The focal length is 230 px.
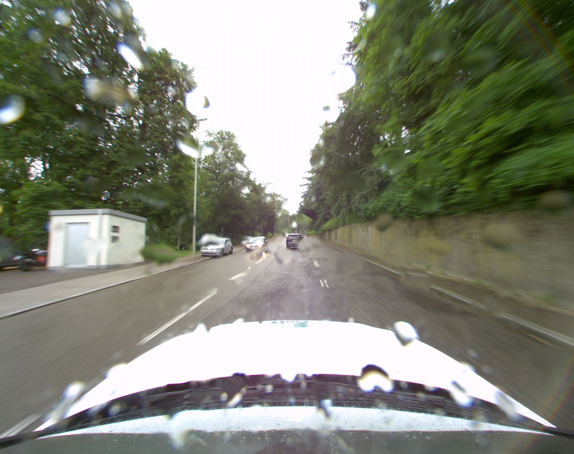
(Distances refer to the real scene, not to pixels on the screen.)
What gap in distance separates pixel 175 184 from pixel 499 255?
21.5 meters

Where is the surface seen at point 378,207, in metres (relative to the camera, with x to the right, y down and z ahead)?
(5.35, -1.11, 13.59)

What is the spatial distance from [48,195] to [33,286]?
39.0ft

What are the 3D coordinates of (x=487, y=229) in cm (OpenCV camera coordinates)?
(516, 8, 594)

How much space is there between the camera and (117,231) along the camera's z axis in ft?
41.4

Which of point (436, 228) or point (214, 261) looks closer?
point (436, 228)

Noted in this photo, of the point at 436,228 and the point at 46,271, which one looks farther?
the point at 46,271

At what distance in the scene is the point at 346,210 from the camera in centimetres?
2288

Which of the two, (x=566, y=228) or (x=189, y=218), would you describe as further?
(x=189, y=218)

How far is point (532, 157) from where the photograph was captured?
4170 millimetres

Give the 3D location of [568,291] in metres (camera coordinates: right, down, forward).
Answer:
(5.02, 1.14, 4.10)

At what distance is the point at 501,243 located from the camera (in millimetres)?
5560

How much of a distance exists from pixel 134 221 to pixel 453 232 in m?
16.0

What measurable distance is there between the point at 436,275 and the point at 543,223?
337 cm

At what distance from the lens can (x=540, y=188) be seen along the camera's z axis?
4741 mm

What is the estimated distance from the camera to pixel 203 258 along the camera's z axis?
16308 millimetres

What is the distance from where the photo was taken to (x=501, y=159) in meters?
5.23

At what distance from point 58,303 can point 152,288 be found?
210 centimetres

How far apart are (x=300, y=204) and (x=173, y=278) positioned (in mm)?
50571

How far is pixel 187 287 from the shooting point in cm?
704

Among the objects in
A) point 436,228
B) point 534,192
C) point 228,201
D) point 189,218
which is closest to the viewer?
point 534,192

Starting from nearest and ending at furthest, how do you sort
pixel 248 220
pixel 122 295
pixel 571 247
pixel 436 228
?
pixel 571 247 → pixel 122 295 → pixel 436 228 → pixel 248 220

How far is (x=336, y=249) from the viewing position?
2144cm
